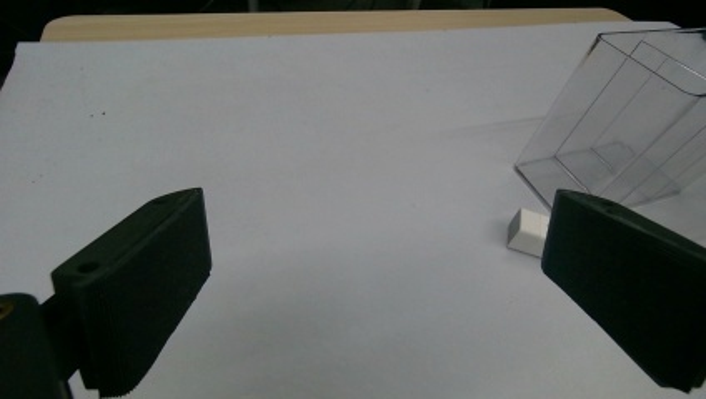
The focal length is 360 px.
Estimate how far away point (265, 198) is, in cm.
22.5
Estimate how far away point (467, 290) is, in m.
0.20
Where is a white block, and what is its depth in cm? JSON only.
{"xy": [528, 228], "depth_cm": 21.3}
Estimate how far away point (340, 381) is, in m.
0.16
